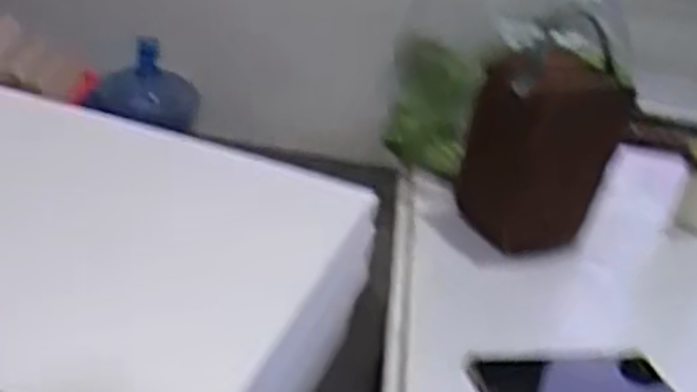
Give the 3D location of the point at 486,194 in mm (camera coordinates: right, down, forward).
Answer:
(153, -1, 1019)

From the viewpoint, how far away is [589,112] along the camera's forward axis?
91.1 cm

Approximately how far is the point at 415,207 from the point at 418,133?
12.4 cm

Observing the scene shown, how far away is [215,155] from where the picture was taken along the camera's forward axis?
76.1 centimetres

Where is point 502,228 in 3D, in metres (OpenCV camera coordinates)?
(0.173, 0.037, 1.028)

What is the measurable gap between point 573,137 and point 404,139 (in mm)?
241

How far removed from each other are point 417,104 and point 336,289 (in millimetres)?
480

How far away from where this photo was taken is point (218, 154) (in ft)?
2.502

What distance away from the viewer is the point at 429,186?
3.546 ft

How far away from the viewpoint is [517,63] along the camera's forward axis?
943 mm

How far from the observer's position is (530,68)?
92.0 cm

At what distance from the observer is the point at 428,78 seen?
1.106 metres

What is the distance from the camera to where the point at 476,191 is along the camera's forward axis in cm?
102.8

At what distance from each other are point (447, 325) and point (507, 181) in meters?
0.175

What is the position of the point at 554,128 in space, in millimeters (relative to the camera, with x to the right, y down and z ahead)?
(205, -68, 923)

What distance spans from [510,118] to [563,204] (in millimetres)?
124

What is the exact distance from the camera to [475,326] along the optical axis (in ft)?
3.108
